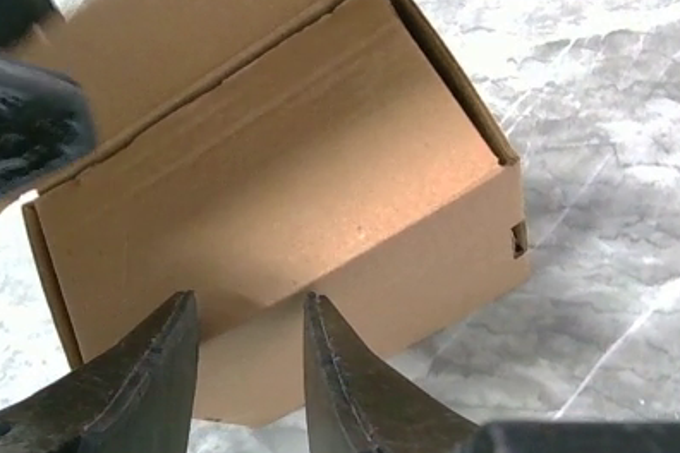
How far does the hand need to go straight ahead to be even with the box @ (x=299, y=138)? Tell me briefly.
3.5 centimeters.
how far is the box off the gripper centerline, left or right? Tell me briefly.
Close to 1.1 centimeters right.
